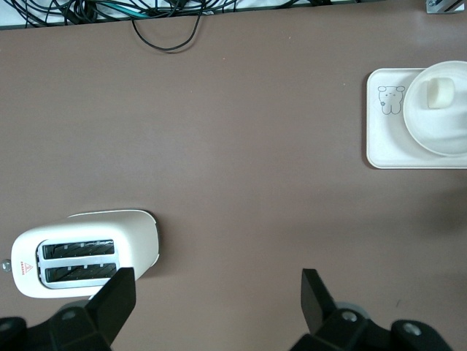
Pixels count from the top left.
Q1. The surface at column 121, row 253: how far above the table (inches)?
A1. 6.4

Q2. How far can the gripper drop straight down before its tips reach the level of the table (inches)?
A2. 18.9

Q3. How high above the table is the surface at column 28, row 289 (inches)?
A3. 6.4

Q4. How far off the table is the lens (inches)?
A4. 25.4

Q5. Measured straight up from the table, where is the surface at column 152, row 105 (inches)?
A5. 0.0

